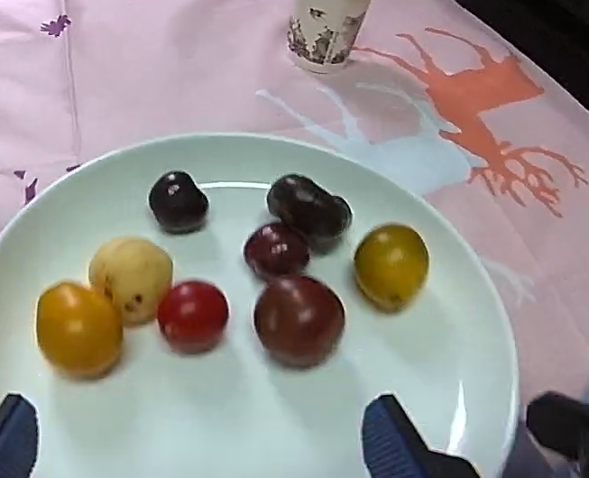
pixel [53, 431] observed depth: 211 mm
measured depth of pixel [105, 442]: 215 mm
sensor-to-pixel [230, 198] distance: 314 mm
true distance pixel [472, 168] to pixel [436, 186]: 37 mm
